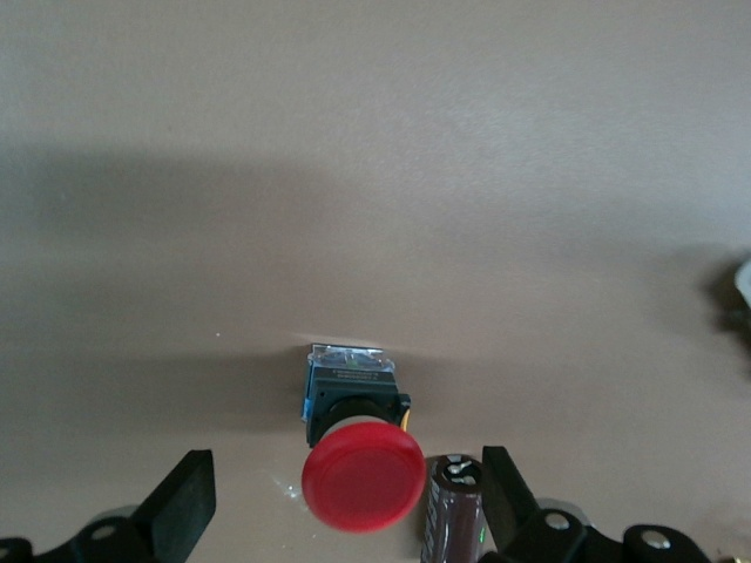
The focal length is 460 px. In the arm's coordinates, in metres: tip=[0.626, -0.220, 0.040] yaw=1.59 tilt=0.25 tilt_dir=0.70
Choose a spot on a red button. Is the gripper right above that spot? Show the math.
Red button: at (363, 474)
Where the gripper would land: (350, 458)
Error right in the picture ≈ 0.001 m
Error up in the picture ≈ 0.014 m (measured in the arm's xy plane; from this camera angle, the point appears below the landing spot)
Picture right, in the arm's axes = (cos(yaw), sin(yaw)) = (cos(1.59), sin(1.59)) = (-0.019, 1.000)
Picture up, in the arm's axes = (-sin(yaw), cos(yaw)) = (-1.000, -0.019)
Move = error right × picture right + error up × picture up = 0.001 × (-0.019, 1.000) + 0.014 × (-1.000, -0.019) = (-0.014, 0.001) m
Goal = tip + move = (0.626, -0.220) + (-0.014, 0.001) = (0.612, -0.219) m
Length of the move = √((-0.014)² + 0.001²) = 0.014 m
Lined up (within 0.02 m)? 0.014 < 0.02, so yes
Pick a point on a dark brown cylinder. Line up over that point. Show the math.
Dark brown cylinder: at (452, 513)
Where the gripper would land: (350, 458)
Error right in the picture ≈ 0.049 m
Error up in the picture ≈ -0.058 m
Picture right, in the arm's axes = (cos(yaw), sin(yaw)) = (cos(1.59), sin(1.59)) = (-0.019, 1.000)
Picture up, in the arm's axes = (-sin(yaw), cos(yaw)) = (-1.000, -0.019)
Move = error right × picture right + error up × picture up = 0.049 × (-0.019, 1.000) + (-0.058) × (-1.000, -0.019) = (0.057, 0.050) m
Goal = tip + move = (0.626, -0.220) + (0.057, 0.050) = (0.683, -0.170) m
Length of the move = √(0.057² + 0.050²) = 0.076 m
Already lined up (within 0.02 m)? 0.076 ≥ 0.02, so no
